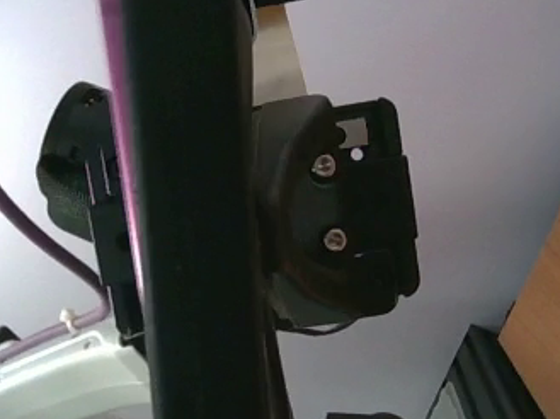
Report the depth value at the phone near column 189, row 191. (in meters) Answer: 0.068 m
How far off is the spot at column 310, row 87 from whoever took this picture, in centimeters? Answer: 68.0 cm
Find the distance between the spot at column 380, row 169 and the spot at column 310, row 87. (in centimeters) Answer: 47.7 cm
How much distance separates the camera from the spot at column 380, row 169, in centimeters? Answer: 21.6 cm
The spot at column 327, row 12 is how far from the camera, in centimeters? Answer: 66.5 cm
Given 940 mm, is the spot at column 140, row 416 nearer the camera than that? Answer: yes
